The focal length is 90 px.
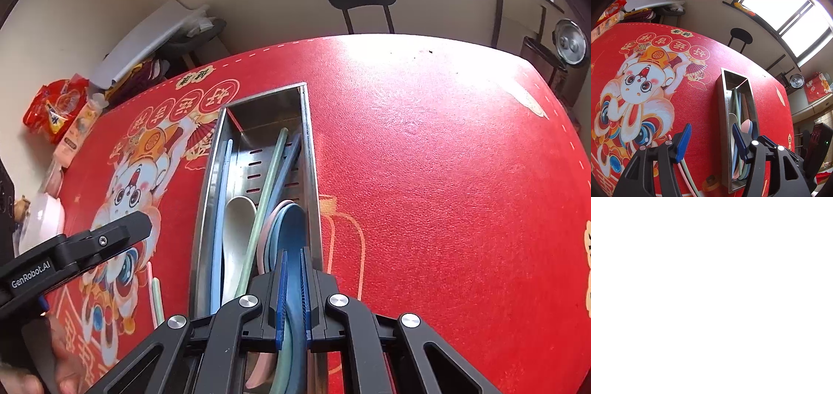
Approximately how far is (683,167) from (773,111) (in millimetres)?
372

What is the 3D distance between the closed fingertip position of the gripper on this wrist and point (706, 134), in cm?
6.5

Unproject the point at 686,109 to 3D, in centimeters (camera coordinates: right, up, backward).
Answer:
(-5.1, -1.9, -18.8)

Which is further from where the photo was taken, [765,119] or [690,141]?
[765,119]

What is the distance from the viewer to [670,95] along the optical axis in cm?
18.5

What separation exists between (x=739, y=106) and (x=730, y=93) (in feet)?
0.146

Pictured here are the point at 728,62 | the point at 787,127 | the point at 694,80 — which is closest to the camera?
the point at 694,80

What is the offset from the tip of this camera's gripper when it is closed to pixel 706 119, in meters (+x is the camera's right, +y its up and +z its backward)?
(-0.010, -0.005, -0.067)

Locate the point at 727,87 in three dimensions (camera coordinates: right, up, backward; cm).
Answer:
(4.6, 3.9, -26.1)

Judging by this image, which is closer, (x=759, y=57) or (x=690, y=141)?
(x=690, y=141)

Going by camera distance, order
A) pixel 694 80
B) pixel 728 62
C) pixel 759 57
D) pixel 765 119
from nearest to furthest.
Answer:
pixel 694 80 < pixel 765 119 < pixel 728 62 < pixel 759 57

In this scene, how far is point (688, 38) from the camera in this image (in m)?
0.293

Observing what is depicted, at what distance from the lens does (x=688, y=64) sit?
23.9 centimetres

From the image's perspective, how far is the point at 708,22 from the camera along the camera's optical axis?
2.509ft

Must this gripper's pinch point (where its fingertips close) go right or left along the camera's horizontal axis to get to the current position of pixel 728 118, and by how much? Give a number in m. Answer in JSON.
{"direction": "right", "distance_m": 0.032}

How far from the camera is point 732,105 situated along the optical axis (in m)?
0.243

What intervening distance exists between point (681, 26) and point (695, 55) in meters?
0.961

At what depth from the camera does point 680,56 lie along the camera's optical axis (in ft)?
0.790

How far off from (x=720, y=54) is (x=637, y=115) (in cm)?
32.6

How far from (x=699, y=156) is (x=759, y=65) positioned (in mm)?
1430

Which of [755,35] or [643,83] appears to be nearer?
[643,83]

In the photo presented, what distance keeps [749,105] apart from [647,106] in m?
0.243

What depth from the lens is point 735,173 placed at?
0.501ft

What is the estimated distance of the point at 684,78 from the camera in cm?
21.7

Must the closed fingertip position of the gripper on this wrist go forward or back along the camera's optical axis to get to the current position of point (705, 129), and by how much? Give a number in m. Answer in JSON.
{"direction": "forward", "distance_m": 0.058}

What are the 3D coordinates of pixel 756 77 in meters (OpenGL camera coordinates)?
(0.197, 0.103, -0.365)

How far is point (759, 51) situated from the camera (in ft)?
3.245
